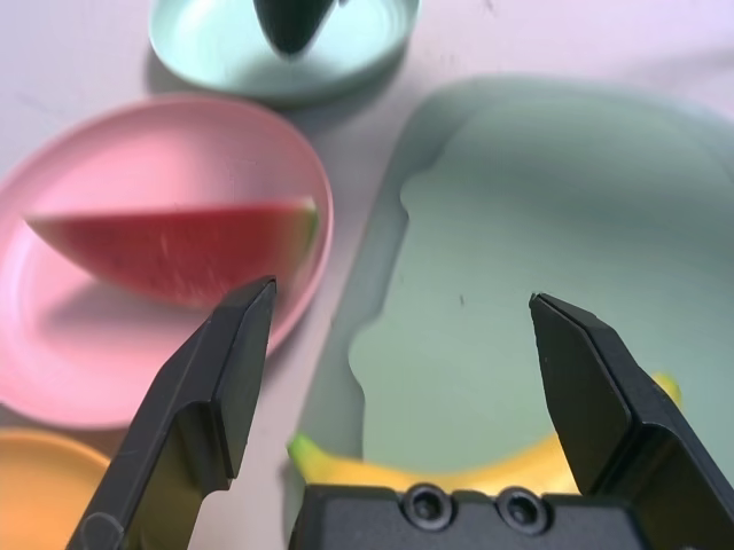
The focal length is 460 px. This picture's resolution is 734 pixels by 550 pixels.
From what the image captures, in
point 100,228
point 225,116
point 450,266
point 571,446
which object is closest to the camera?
point 571,446

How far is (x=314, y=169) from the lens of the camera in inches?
10.04

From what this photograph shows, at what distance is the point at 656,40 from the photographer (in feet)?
0.963

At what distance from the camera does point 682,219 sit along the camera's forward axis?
0.230 metres

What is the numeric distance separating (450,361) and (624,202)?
13.0cm

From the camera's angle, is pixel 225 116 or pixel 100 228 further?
pixel 225 116

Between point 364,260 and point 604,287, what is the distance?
12.1cm

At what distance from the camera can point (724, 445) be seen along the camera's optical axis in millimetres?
181

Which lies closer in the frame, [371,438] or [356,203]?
[371,438]

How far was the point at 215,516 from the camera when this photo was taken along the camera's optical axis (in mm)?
195

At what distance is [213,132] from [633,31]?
0.286 m

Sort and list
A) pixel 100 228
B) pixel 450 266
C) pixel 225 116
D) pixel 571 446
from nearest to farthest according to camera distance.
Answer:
1. pixel 571 446
2. pixel 100 228
3. pixel 450 266
4. pixel 225 116

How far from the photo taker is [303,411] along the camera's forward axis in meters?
0.210

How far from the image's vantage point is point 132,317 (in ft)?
0.775

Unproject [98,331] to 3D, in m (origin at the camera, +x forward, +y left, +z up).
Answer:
(0.233, 0.138, -0.028)

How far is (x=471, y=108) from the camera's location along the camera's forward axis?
0.935 ft

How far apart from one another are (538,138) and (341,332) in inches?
6.51

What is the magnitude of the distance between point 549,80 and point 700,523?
28.3 centimetres

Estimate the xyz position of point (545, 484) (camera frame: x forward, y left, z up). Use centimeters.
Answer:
(16.0, -6.4, -7.3)

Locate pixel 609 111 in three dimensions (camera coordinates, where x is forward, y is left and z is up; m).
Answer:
(0.271, -0.148, 0.101)

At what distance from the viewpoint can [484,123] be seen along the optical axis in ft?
0.912

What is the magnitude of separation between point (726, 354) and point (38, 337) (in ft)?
1.065
